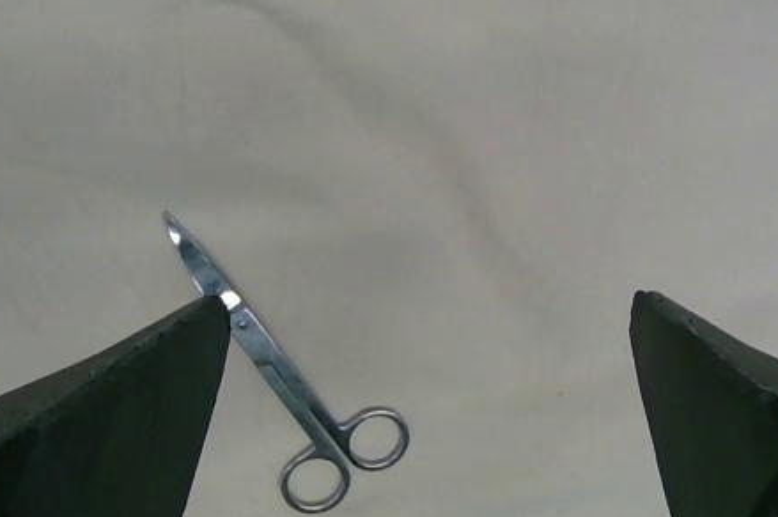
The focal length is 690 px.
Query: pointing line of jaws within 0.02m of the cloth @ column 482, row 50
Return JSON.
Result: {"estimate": false}
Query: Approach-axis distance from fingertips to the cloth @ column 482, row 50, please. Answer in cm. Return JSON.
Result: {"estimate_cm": 13.1}
